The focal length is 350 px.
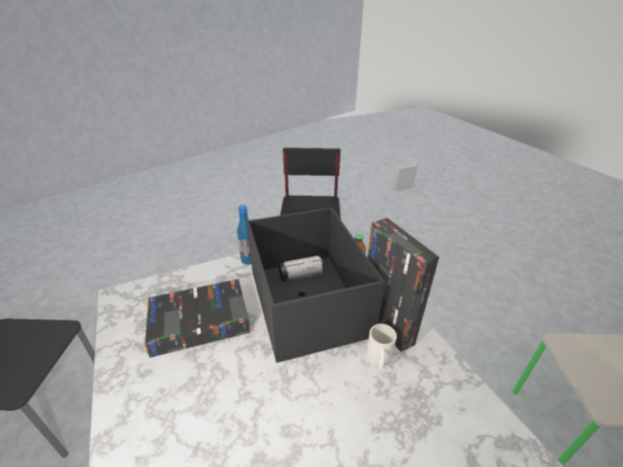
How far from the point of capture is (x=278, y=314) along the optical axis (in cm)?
85.6

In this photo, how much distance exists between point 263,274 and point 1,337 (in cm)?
151.6

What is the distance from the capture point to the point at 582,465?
1609 mm

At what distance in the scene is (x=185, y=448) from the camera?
0.78 m

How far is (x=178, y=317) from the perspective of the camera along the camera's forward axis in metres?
1.02

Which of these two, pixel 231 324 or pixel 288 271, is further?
pixel 288 271

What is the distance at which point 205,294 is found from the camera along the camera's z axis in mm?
1101

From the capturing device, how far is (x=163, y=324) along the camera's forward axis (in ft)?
3.29

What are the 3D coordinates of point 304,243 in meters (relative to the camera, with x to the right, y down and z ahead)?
(-0.024, 0.035, 1.265)

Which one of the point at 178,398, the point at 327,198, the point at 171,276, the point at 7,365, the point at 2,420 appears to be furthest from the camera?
the point at 327,198

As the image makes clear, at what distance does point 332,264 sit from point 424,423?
1.989 feet

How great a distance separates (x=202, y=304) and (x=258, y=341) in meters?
0.21

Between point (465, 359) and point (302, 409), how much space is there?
1.56 metres

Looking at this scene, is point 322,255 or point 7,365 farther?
point 7,365

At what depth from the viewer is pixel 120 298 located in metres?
1.16

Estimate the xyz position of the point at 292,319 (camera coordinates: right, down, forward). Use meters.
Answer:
(-0.048, 0.217, 0.882)

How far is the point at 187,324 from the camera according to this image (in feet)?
3.28
